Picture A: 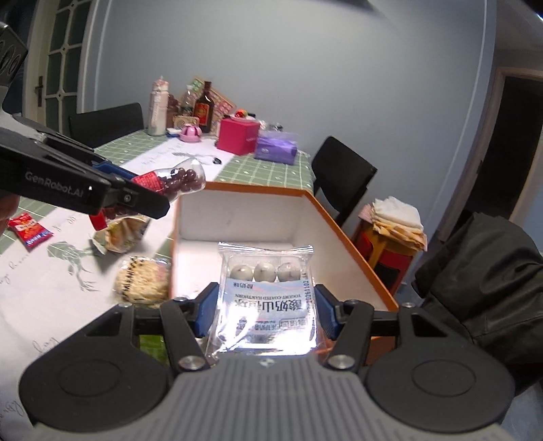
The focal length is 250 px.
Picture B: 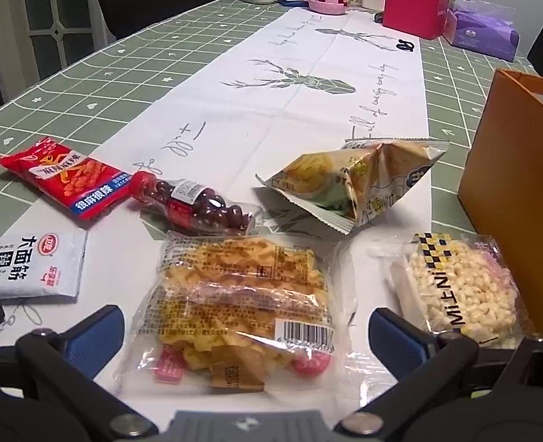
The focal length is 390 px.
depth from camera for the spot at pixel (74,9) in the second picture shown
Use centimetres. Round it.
135 centimeters

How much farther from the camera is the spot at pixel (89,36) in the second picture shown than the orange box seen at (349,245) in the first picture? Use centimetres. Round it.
111 centimeters

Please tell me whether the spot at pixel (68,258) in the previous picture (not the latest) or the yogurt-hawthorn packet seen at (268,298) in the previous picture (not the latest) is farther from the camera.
The spot at pixel (68,258) in the previous picture (not the latest)

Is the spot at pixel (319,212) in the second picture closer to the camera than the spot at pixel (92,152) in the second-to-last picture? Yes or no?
No

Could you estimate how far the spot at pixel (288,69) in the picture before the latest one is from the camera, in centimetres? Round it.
98 centimeters

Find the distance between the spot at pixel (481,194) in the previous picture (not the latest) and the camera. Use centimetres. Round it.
210 centimeters

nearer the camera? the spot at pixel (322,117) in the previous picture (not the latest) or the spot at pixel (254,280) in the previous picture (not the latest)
The spot at pixel (254,280) in the previous picture (not the latest)

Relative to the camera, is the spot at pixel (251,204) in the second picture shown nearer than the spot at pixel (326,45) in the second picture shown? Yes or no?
Yes

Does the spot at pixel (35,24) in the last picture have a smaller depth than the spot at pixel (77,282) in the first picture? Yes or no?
No

